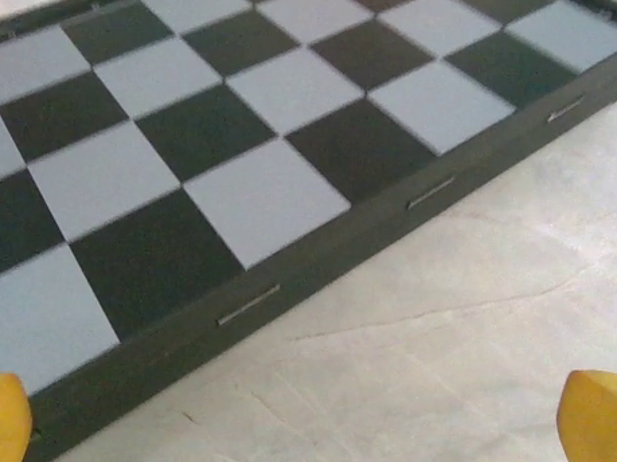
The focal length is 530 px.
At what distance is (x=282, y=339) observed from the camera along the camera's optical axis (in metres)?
0.184

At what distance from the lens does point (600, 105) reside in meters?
0.252

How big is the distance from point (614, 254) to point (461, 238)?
0.058 m

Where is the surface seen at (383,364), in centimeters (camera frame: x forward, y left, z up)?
(18.0, -2.5, -4.4)

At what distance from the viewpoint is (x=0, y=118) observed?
0.191m

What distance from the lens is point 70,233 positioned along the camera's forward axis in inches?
6.34

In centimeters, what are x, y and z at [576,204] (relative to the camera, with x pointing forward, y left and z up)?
(22.2, -11.1, 1.1)

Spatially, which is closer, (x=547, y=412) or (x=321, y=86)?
(x=547, y=412)

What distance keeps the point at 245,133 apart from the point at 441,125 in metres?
0.071

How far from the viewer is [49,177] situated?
174mm

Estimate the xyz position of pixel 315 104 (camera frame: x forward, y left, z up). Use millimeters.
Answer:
(198, -2, 48)

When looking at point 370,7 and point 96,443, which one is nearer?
point 96,443

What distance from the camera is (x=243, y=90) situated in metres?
0.203

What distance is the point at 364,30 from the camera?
0.749ft

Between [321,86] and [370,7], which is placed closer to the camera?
[321,86]

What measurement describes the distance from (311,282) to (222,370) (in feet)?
0.137

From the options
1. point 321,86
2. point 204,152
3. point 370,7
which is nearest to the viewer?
point 204,152

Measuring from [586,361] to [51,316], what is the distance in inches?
6.67

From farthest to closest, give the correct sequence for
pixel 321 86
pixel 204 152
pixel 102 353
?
1. pixel 321 86
2. pixel 204 152
3. pixel 102 353

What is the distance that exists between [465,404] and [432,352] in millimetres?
19

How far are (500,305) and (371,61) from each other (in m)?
0.108

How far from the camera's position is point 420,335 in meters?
0.186

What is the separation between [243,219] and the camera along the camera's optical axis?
0.541ft
